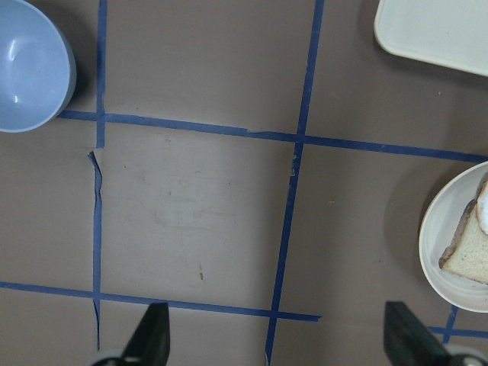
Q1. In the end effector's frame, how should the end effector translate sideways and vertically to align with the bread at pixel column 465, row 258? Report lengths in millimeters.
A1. right 258, down 66

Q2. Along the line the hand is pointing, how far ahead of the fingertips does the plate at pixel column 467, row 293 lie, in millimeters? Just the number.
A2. 288

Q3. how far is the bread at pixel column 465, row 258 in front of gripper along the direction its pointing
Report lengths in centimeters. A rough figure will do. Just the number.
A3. 27

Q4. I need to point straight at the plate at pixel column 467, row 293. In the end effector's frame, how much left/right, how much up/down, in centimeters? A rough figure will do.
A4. right 27, down 12

